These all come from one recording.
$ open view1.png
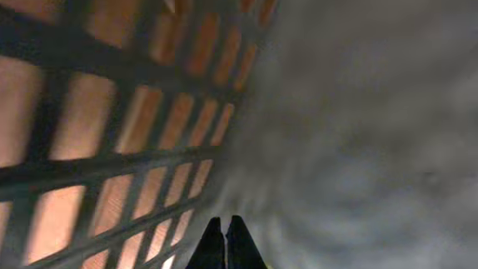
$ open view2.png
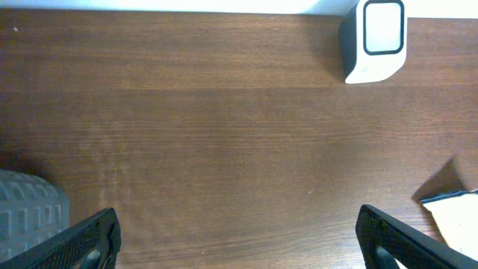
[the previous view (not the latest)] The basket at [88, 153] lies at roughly 9.4 cm from the camera.
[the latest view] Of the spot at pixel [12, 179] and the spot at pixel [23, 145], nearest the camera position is the spot at pixel [12, 179].
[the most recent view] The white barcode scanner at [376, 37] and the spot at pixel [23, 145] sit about 59.0 cm from each other.
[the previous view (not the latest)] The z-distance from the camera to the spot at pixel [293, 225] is 17.8 cm.
